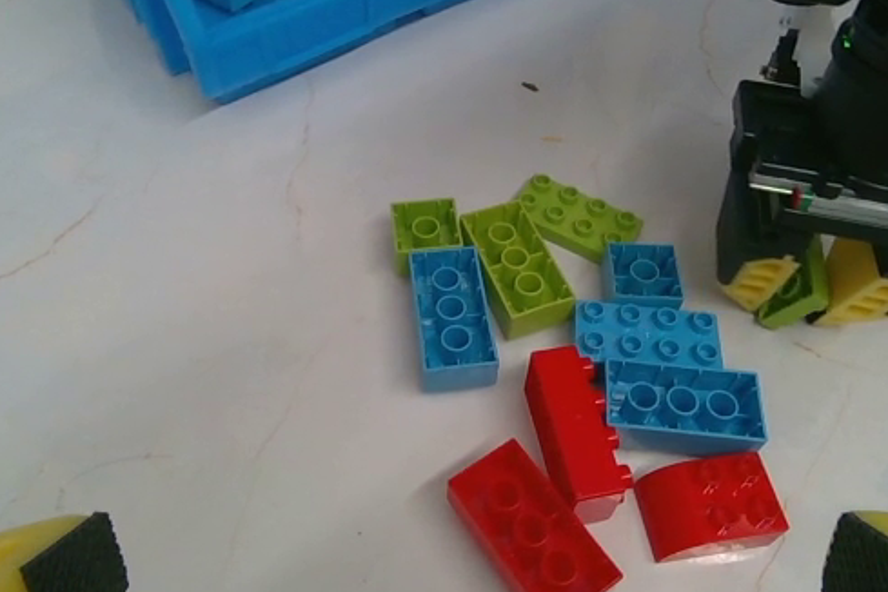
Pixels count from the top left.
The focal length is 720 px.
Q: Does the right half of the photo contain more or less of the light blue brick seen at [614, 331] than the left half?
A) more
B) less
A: A
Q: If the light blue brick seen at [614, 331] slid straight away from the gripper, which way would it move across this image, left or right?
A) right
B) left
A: A
